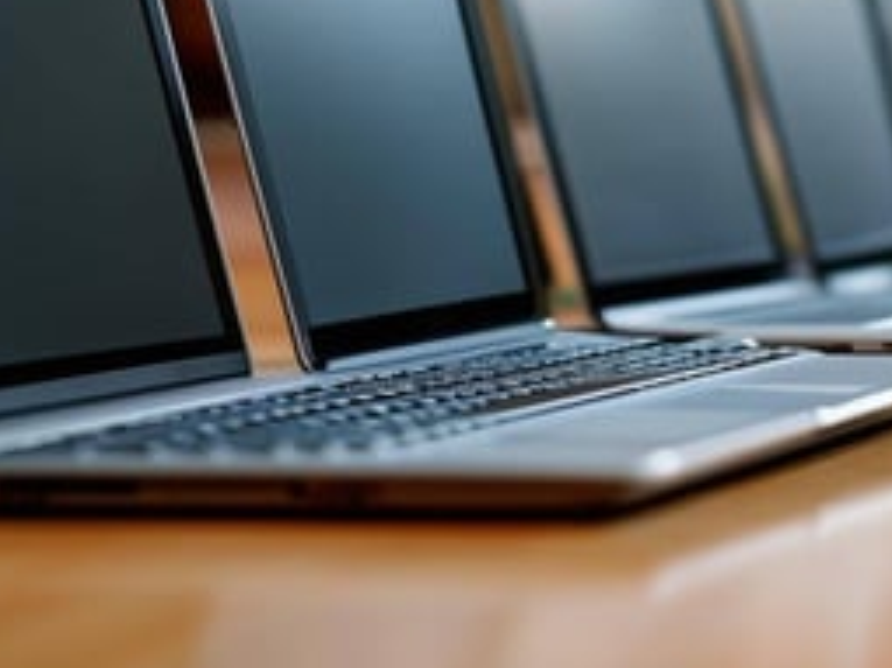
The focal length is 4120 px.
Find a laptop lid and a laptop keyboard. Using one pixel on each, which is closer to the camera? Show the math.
Laptop lid: at (351, 71), depth ~ 151.8 cm
Laptop keyboard: at (414, 403), depth ~ 131.0 cm
Compare the depths: 131.0 < 151.8
Closer to the camera: laptop keyboard
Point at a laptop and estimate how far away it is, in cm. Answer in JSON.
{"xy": [697, 141], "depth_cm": 185.3}
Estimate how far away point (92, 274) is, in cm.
134.3
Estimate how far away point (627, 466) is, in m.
1.192
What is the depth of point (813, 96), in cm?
205.4
